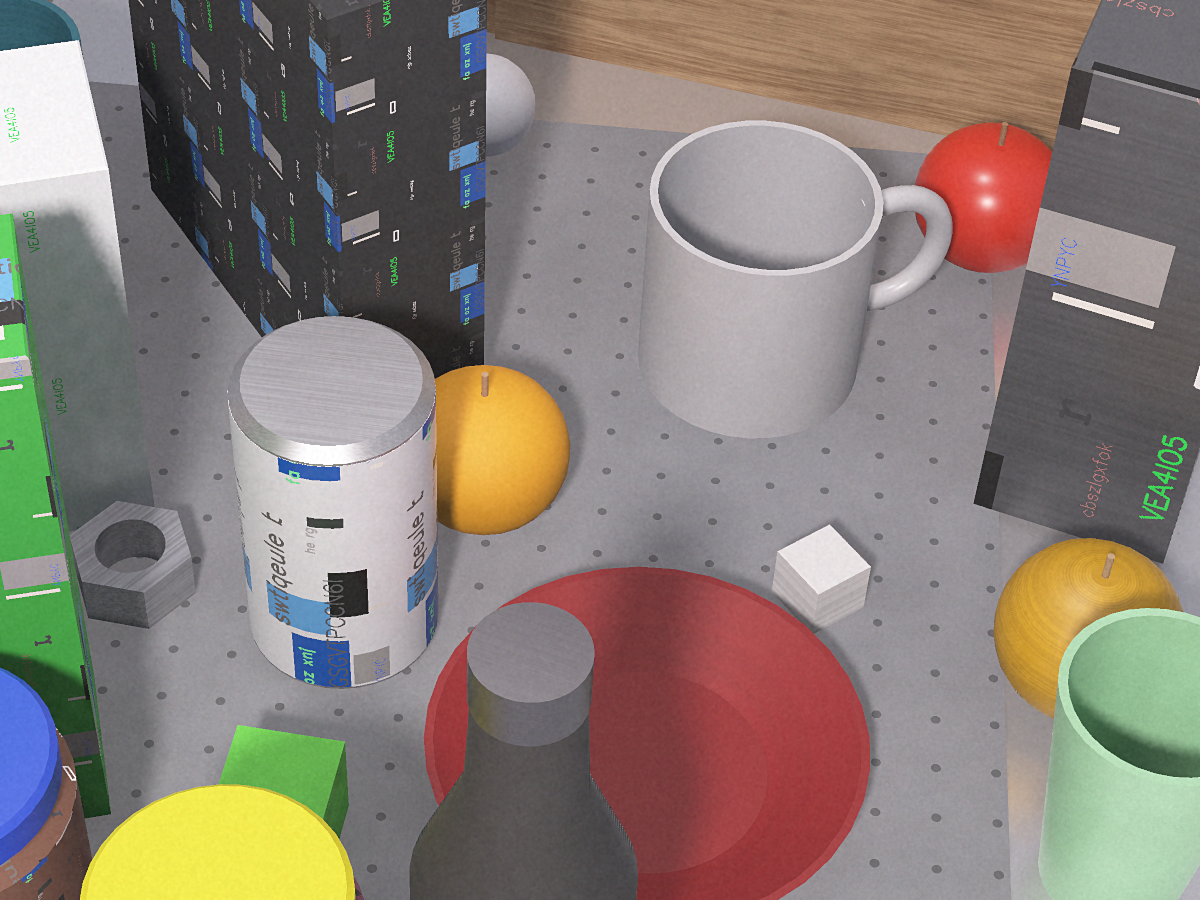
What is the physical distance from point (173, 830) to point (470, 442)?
0.828ft

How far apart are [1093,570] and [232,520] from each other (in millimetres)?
310

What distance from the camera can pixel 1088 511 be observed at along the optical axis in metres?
0.91

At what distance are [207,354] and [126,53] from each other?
19.5cm

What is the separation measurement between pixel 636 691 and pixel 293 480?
0.505ft

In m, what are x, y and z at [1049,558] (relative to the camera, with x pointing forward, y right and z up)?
(0.845, 0.152, -0.037)

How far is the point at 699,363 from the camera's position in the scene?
93.1cm

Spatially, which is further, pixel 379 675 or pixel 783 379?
pixel 783 379

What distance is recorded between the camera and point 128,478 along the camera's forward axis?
0.89 m

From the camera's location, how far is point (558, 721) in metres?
0.58

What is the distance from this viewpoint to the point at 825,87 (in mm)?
1082

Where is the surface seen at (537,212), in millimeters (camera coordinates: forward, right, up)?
(1035, -26, 98)

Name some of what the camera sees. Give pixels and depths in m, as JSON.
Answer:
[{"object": "can", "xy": [337, 499], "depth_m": 0.787}, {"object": "plate", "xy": [699, 731], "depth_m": 0.852}]

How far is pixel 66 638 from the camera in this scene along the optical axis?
2.473ft

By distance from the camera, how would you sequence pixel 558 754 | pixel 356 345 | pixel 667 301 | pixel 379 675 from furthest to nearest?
pixel 667 301, pixel 379 675, pixel 356 345, pixel 558 754

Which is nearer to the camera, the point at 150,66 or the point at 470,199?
the point at 470,199

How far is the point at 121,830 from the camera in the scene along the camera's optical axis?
0.65 metres

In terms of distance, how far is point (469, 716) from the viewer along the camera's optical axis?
0.60 metres
